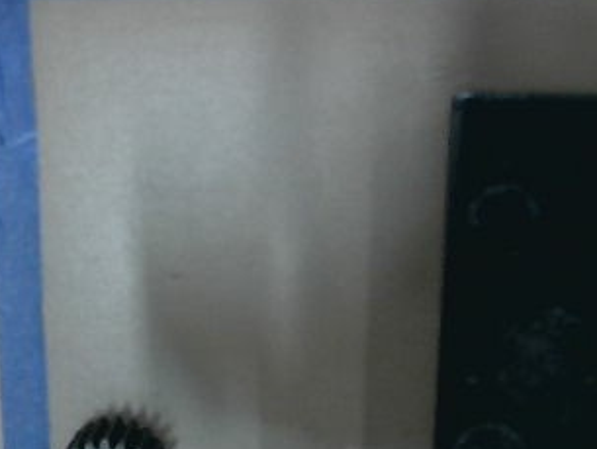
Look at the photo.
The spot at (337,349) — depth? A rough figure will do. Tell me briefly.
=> It's roughly 178 mm from the lens.
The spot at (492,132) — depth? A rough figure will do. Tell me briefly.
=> 160 mm, roughly.
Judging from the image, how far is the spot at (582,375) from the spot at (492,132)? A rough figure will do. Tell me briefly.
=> That's roughly 48 mm.
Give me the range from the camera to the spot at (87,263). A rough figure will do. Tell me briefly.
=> The camera is 177 mm from the spot at (87,263).
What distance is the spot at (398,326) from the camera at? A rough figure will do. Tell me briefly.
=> Maybe 177 mm.
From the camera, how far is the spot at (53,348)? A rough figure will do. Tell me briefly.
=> 181 mm.
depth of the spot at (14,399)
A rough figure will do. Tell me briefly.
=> I'd estimate 184 mm.
